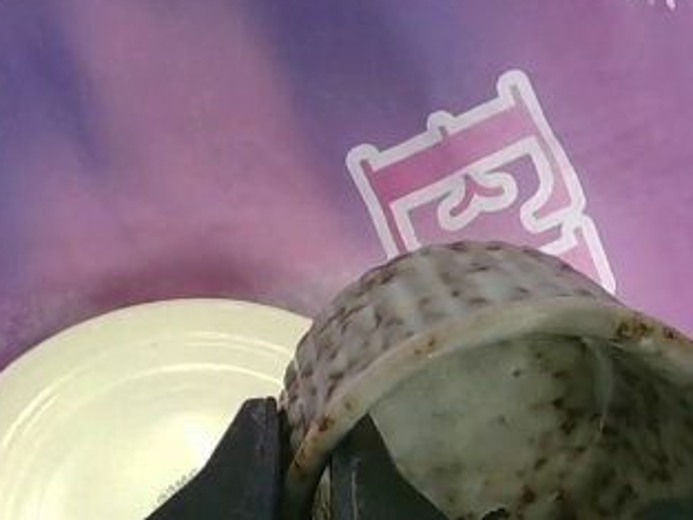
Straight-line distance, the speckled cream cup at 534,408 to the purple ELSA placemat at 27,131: 0.214 m.
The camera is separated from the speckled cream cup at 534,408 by 0.155 m.
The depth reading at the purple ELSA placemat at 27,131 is 0.296 m.
